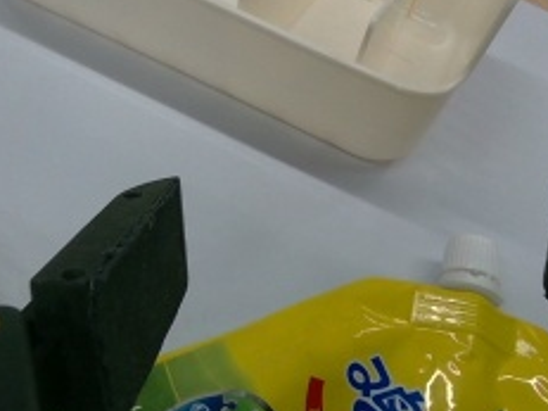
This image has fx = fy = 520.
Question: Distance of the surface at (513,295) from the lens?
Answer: 18.9cm

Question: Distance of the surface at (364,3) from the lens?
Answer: 28.3cm

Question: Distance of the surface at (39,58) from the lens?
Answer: 22.2cm

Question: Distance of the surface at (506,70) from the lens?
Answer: 27.6cm

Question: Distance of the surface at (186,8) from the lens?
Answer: 18.8cm

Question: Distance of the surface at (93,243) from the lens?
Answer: 7.6cm

